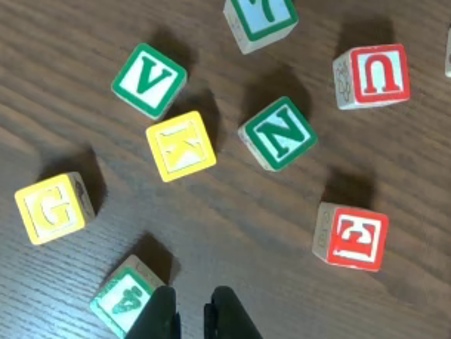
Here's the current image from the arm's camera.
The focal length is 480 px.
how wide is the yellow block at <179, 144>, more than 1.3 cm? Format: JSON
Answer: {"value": true}
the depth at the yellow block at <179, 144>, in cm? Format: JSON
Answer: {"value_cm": 25.1}
